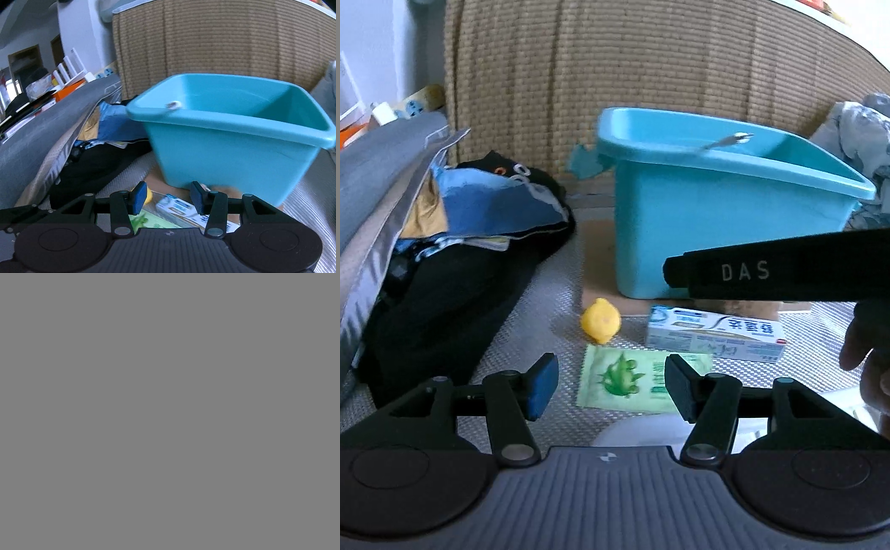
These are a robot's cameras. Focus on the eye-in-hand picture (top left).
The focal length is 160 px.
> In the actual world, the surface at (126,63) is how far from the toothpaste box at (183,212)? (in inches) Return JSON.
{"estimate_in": 19.4}
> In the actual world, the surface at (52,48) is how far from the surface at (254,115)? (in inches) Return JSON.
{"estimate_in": 162.9}
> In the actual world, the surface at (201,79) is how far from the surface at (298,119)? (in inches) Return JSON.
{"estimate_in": 7.4}
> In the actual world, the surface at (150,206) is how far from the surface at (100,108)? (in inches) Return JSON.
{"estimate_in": 11.1}
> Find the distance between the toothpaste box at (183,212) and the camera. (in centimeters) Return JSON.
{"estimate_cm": 20.0}
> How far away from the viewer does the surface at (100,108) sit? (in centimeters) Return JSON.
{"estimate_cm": 37.5}
